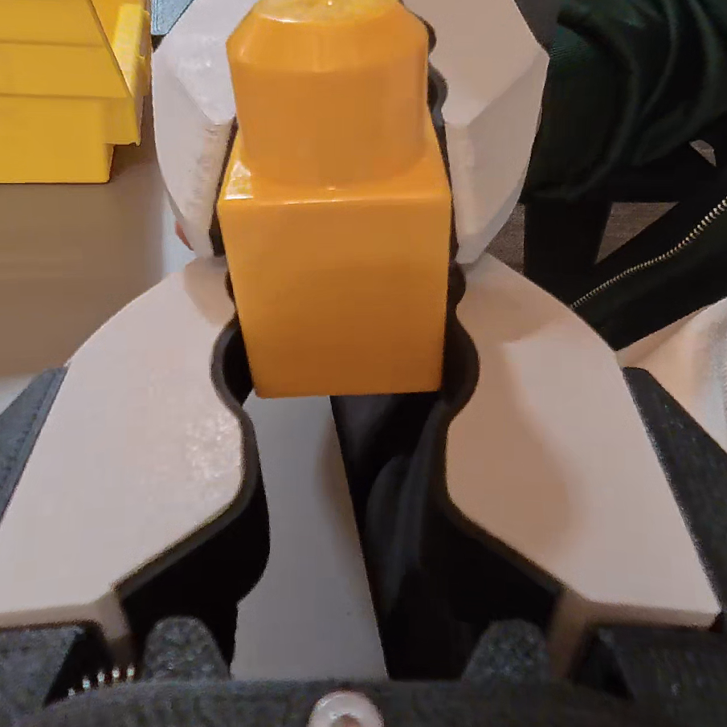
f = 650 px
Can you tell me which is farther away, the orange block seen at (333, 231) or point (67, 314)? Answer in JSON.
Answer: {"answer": "point (67, 314)"}
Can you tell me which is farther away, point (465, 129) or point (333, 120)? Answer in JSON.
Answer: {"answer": "point (465, 129)"}
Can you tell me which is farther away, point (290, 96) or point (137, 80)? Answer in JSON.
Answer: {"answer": "point (137, 80)"}
